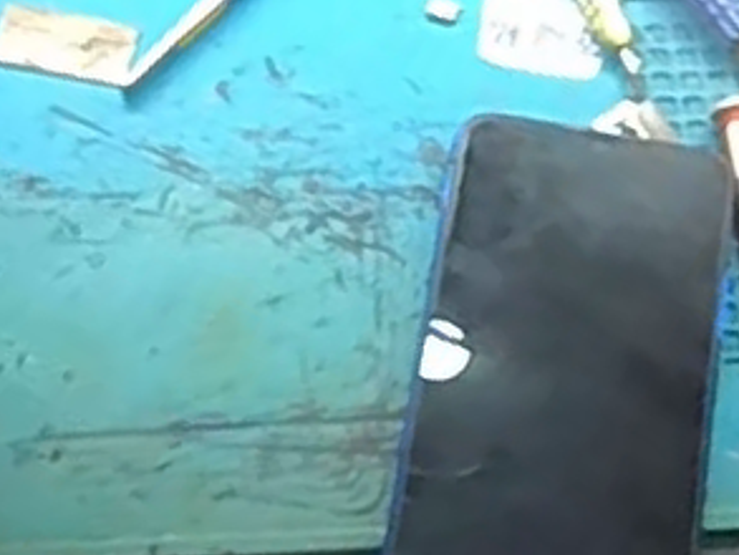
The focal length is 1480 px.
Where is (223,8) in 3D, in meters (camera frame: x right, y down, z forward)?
(-0.041, -0.076, 0.425)

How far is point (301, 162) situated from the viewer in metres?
0.408

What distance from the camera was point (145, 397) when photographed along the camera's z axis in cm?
38.1

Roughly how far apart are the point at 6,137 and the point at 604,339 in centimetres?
17.2

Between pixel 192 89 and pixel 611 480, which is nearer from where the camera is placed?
pixel 611 480

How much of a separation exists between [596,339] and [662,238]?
0.108ft

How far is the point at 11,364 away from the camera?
1.257ft

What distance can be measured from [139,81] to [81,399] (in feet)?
0.304

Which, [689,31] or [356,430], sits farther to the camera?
[689,31]

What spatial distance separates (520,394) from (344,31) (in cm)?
12.2

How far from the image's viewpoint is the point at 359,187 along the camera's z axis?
40.6 cm

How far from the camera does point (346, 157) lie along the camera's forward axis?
0.410m

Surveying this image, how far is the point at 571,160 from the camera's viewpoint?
396mm

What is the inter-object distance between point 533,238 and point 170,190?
99 millimetres

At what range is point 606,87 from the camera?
1.373 ft

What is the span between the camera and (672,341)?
1.235ft

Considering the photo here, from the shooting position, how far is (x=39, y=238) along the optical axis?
1.305 feet

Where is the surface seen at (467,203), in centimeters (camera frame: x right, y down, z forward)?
(2.6, -2.0, 39.1)

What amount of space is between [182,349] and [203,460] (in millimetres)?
32

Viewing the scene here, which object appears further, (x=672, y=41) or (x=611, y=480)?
(x=672, y=41)

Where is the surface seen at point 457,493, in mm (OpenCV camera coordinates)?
(22, 53, 362)
